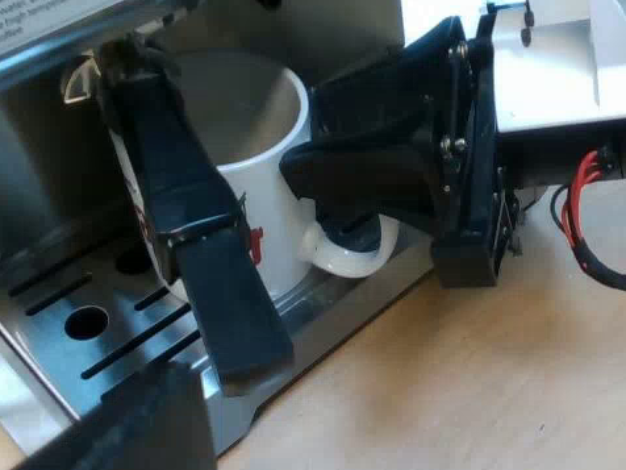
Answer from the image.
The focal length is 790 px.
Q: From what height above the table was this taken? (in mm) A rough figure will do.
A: 368 millimeters
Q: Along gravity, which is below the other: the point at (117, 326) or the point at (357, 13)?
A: the point at (117, 326)
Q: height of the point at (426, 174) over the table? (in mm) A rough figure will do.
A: 167 millimeters
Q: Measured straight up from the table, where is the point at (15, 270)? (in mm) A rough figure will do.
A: 59 millimeters
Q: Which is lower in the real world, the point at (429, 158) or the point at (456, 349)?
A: the point at (456, 349)
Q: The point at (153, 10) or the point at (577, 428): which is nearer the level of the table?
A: the point at (577, 428)
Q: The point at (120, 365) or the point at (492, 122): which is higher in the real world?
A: the point at (492, 122)
